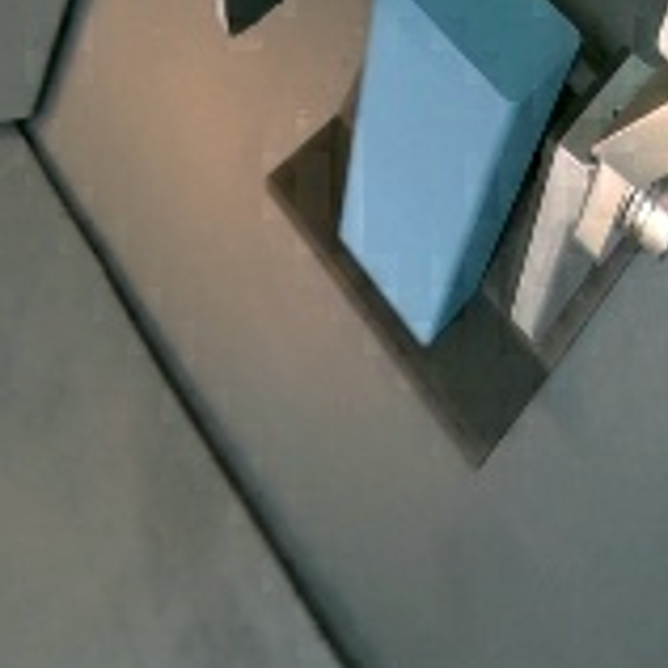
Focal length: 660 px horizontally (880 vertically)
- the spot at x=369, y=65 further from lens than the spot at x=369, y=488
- No.
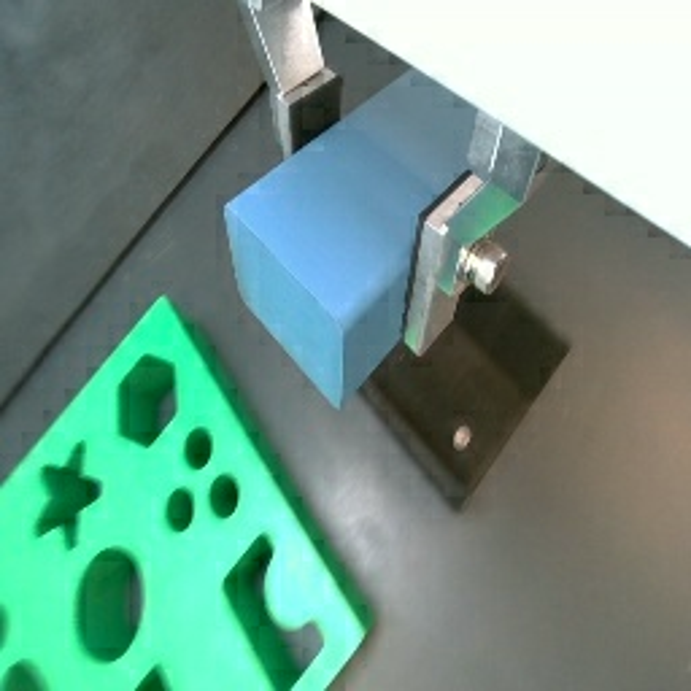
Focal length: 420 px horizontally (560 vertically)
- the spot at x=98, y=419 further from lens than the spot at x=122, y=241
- No.
